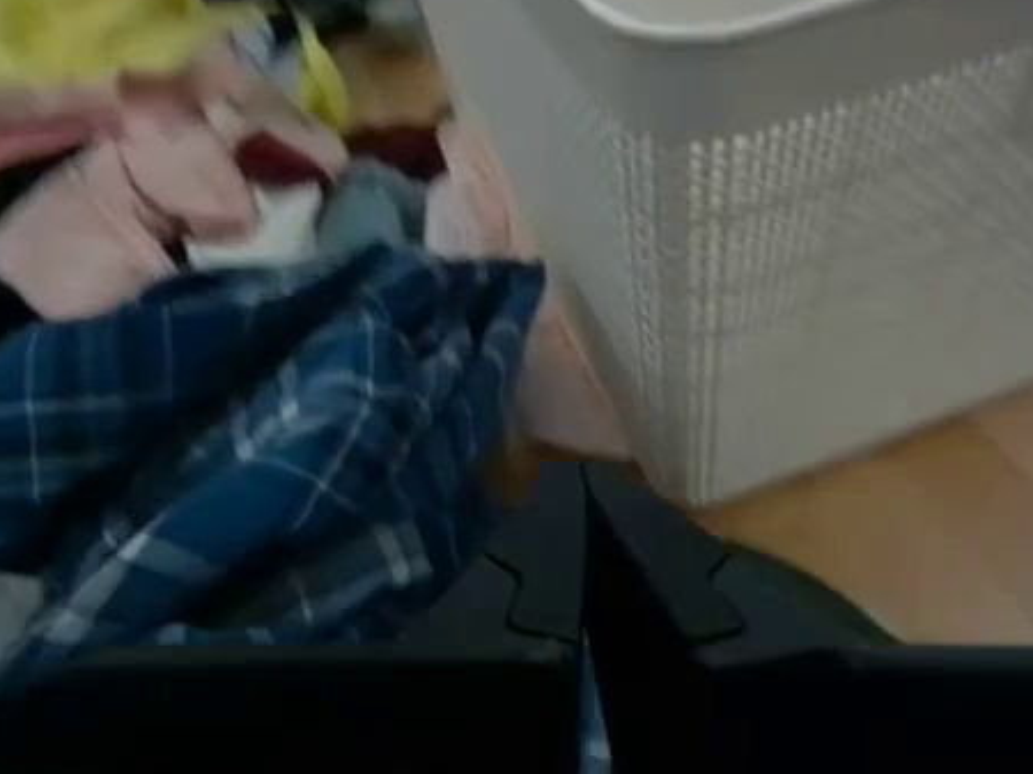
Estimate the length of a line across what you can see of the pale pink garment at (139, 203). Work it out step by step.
Physical size ≈ 11.6 cm
Opposite edges: (2, 281), (228, 153)
Size in pixels = √((228 - 2)² + (281 - 153)²) = 260 px
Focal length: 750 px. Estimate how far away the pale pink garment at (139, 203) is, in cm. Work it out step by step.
Distance from the camera = focal length · physical size / size in pixels = 750 · 11.6 / 260 = 33.5 cm
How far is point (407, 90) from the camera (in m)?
0.61
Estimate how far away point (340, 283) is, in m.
0.26
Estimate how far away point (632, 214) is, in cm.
19.2
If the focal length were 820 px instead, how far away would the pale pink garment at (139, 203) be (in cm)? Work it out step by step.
Distance from the camera = focal length · physical size / size in pixels = 820 · 11.6 / 260 = 36.6 cm
